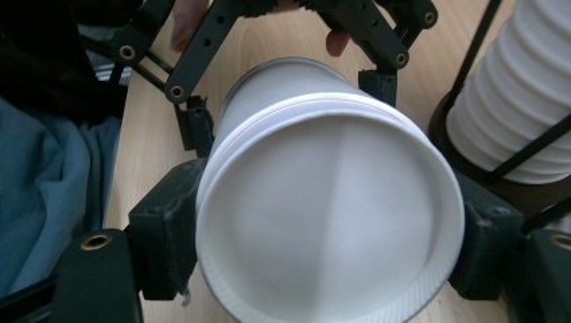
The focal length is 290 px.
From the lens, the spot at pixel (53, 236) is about 7.5in away.
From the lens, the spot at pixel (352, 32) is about 5.3in away.
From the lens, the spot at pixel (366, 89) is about 5.9in away.
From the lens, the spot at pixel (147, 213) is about 2.7in away.
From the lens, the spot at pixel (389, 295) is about 3.1in away.
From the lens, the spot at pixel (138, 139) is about 9.9in away.
